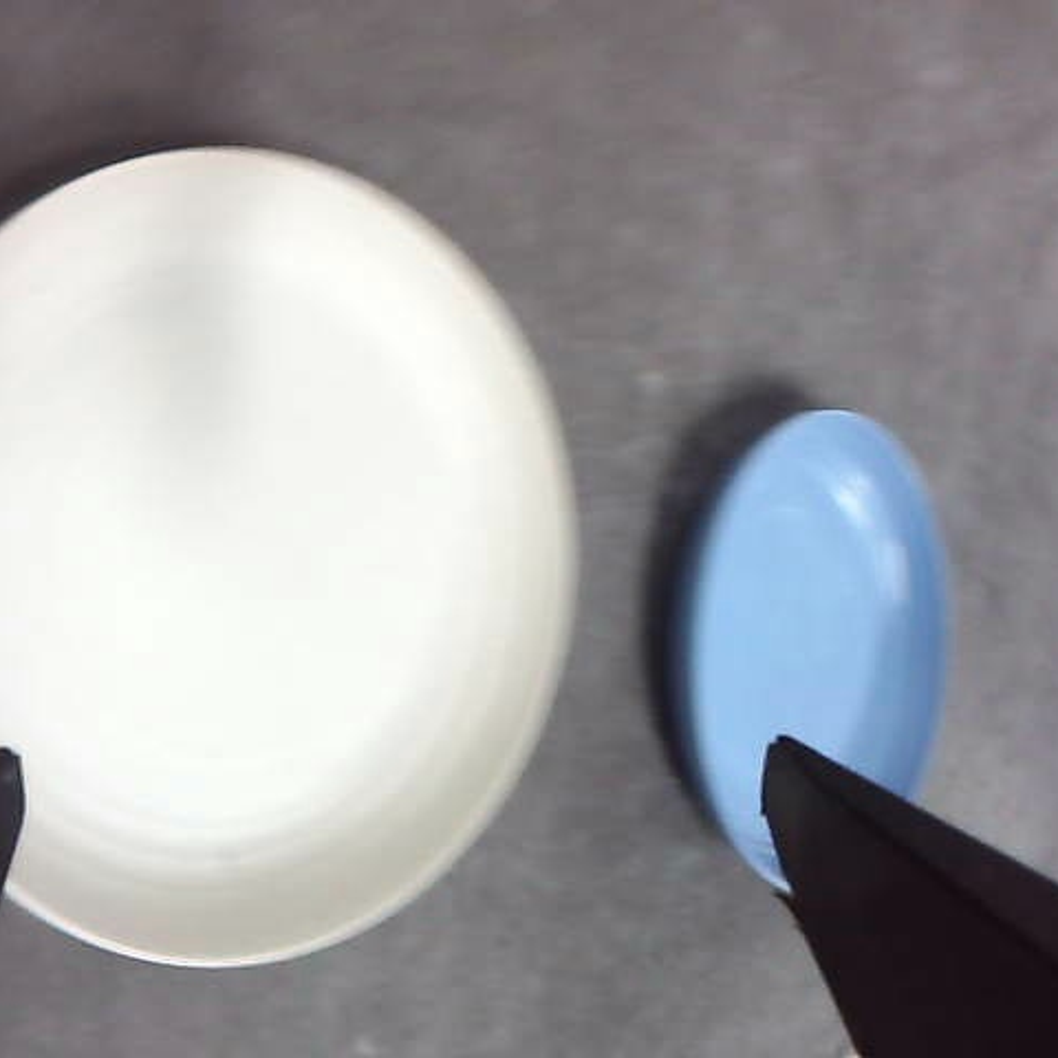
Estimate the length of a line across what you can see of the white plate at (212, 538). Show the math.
Real size ≈ 20.2 cm
Edges: (213, 148), (213, 964)
Apparent size = 964 − 148 = 816 px
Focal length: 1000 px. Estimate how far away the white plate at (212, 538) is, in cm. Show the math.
Distance from the camera = focal length × real size ÷ apparent size = 1000 × 20.2 ÷ 816 = 24.8 cm
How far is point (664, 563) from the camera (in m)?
0.39
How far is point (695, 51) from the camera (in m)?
0.40
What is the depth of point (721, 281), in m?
0.41
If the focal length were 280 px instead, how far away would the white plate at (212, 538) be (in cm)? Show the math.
Distance from the camera = focal length × real size ÷ apparent size = 280 × 20.2 ÷ 816 = 6.9 cm
